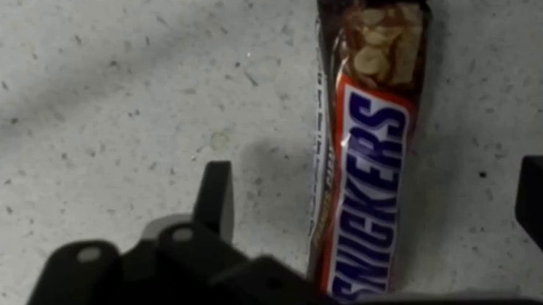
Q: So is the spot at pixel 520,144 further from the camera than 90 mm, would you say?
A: Yes.
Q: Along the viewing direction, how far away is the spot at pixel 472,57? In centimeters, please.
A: 17
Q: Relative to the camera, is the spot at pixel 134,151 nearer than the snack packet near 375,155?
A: No.
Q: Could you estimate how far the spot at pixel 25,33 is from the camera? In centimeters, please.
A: 17
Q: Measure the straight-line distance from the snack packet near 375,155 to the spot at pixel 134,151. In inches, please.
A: 3
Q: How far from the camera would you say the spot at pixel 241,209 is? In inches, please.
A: 7
